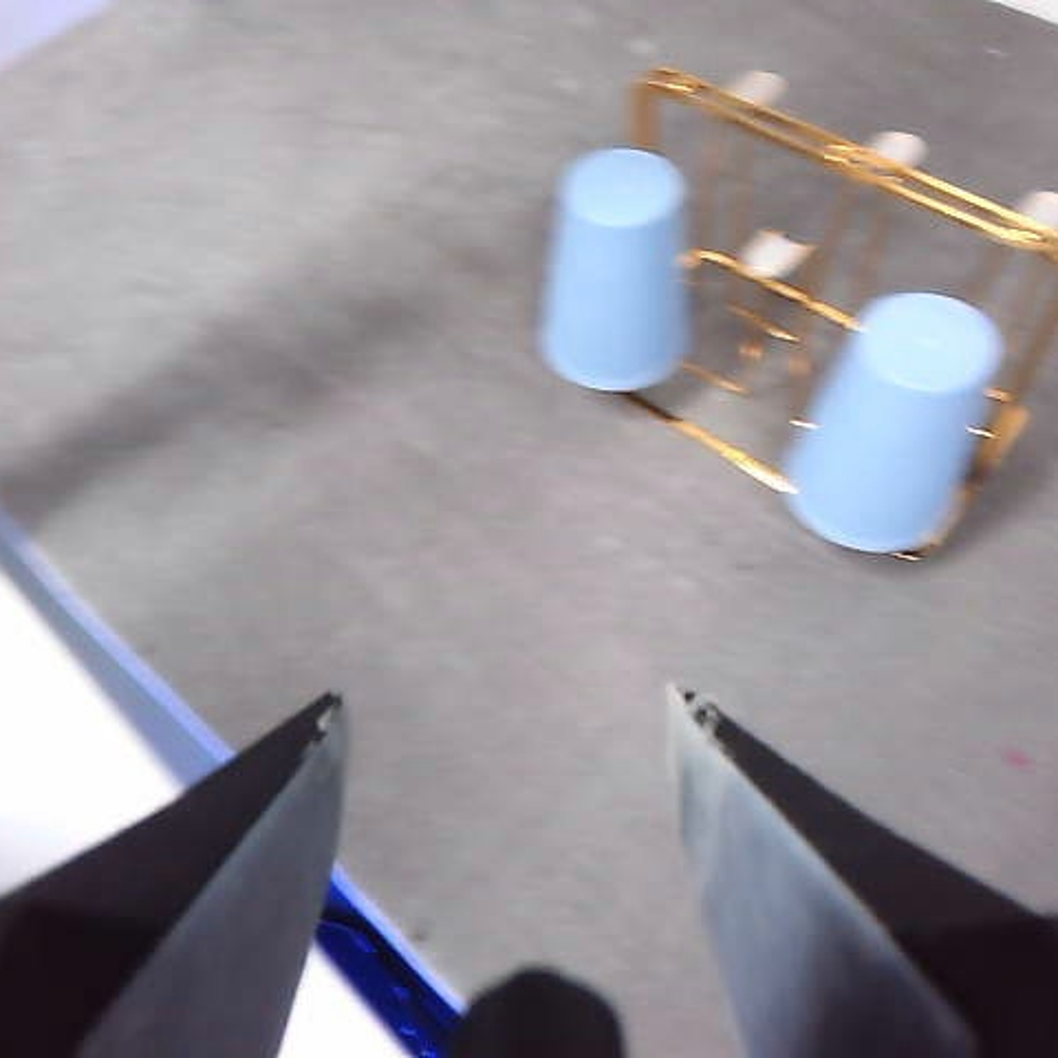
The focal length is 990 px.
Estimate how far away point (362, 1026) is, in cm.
44.2
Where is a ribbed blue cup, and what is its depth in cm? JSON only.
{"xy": [618, 329], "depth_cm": 52.0}
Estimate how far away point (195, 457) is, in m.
0.609
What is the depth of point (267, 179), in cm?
73.4
